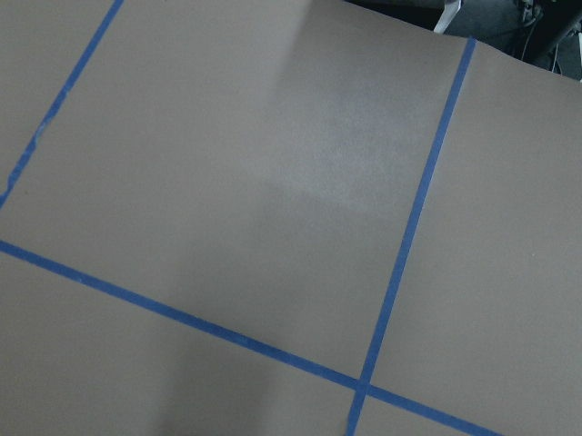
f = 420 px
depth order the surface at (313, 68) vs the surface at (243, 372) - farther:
the surface at (313, 68)
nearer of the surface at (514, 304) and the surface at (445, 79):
the surface at (514, 304)
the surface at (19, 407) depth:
0.377 m
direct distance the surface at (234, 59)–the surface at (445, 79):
0.242 m
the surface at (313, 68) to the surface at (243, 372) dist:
0.333 m
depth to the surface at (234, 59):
0.477 m
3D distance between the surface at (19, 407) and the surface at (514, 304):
0.476 m
